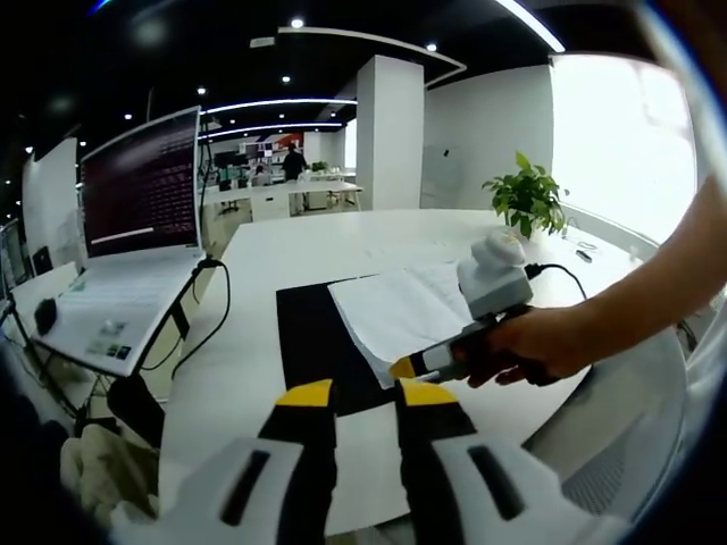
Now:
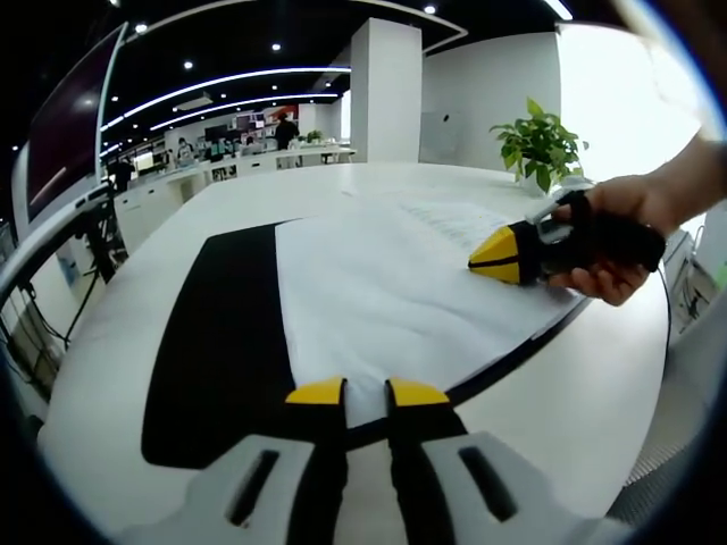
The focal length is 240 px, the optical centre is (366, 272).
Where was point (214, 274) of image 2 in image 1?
[299, 321]
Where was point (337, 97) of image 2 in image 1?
[342, 126]
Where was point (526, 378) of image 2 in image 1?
hidden
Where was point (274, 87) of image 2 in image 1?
[281, 116]
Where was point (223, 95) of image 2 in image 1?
[232, 121]
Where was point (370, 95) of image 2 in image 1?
[376, 133]
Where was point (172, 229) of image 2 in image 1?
[232, 277]
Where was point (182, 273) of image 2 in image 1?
[271, 319]
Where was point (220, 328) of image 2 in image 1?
[322, 354]
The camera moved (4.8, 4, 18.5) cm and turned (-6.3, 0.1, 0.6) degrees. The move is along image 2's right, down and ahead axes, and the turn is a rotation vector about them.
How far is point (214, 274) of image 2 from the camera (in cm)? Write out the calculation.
In image 1: (299, 321)
Lens distortion: too large to triangulate
Depth ≈ 22.0 cm
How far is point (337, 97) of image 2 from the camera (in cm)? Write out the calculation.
In image 1: (342, 126)
Lens distortion: too large to triangulate
Depth ≈ 545.8 cm
